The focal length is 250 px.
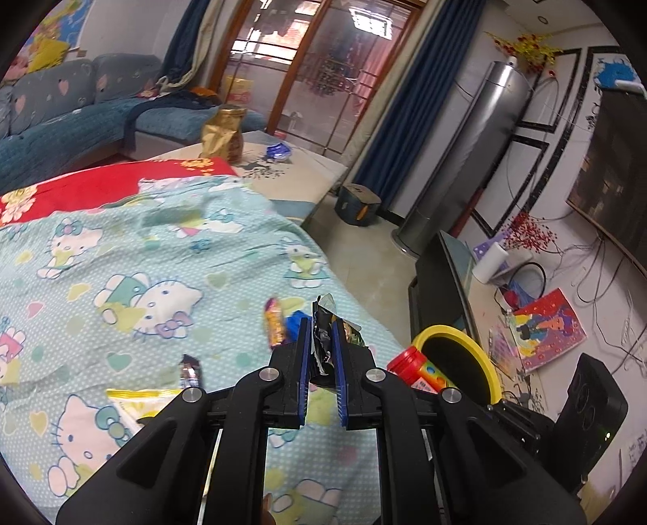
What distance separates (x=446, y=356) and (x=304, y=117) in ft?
7.672

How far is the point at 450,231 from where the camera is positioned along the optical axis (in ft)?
6.028

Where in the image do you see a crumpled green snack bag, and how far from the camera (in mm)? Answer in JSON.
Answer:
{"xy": [324, 319], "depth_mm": 124}

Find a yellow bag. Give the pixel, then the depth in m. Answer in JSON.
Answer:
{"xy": [140, 402], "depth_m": 0.144}

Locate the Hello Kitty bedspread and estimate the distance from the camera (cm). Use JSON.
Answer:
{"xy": [121, 250], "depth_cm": 24.1}

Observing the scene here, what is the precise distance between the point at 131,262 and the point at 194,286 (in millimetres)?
94

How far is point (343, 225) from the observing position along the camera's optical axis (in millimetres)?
1835

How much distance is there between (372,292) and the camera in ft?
4.517

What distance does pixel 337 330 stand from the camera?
11.4 cm

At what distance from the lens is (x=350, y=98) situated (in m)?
1.922

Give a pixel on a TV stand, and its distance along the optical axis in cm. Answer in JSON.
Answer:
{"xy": [445, 283], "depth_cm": 103.3}

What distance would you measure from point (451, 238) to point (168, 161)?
4.543 feet

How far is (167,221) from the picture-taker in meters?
0.317

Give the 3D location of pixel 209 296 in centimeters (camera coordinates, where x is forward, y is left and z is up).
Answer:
(27.4, 13.5, -3.7)

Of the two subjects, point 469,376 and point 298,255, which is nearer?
point 298,255

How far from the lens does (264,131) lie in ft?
6.698

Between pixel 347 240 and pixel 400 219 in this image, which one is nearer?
pixel 347 240

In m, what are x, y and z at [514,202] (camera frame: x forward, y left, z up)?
(1.200, -1.238, 0.400)

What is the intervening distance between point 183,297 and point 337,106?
232.9 centimetres

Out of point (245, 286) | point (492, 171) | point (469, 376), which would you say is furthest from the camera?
point (492, 171)

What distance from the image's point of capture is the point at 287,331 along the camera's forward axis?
248mm
